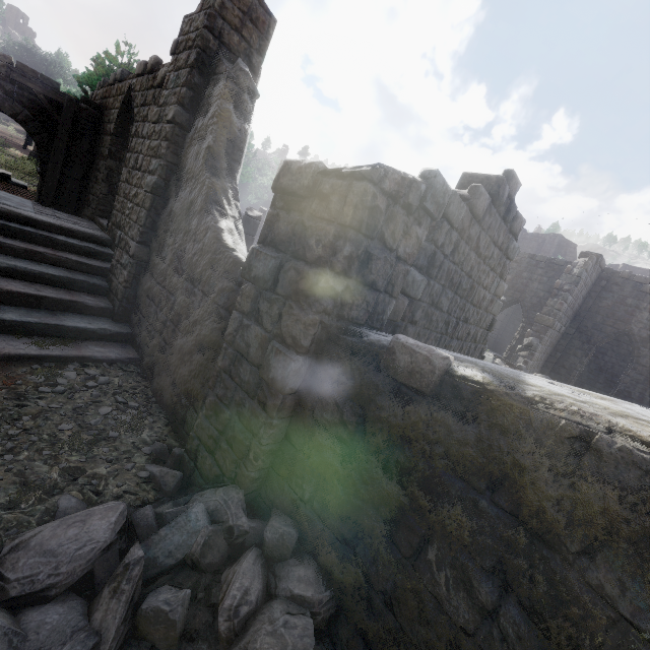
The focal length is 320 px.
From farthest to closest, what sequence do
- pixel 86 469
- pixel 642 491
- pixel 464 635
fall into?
1. pixel 86 469
2. pixel 464 635
3. pixel 642 491

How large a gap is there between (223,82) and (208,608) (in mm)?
7589

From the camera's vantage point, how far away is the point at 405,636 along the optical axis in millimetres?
2604

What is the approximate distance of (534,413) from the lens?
227cm

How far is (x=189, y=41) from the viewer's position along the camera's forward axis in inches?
256

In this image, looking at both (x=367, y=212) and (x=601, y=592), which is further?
(x=367, y=212)

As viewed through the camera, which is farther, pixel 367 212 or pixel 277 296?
pixel 277 296

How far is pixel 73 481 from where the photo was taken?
3830 mm

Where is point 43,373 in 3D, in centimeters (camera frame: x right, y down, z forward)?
(-456, 78, 525)

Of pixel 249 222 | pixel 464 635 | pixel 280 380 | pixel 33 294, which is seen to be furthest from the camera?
pixel 249 222

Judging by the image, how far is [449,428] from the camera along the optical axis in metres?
2.55

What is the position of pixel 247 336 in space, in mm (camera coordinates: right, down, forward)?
(-917, 138, 3838)

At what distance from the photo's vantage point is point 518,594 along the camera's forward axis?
7.18ft

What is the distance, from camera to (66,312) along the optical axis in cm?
673

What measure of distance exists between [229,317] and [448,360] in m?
3.12

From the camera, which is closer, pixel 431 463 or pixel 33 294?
pixel 431 463

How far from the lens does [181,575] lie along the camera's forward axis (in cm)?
304

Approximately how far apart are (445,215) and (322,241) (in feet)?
8.05

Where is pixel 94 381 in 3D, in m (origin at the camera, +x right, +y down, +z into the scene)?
(-4.01, 0.98, 5.66)

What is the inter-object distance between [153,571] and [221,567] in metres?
0.61

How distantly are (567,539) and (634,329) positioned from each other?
20.0 metres

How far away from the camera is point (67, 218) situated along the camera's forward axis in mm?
9867

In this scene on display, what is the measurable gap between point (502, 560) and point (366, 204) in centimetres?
293
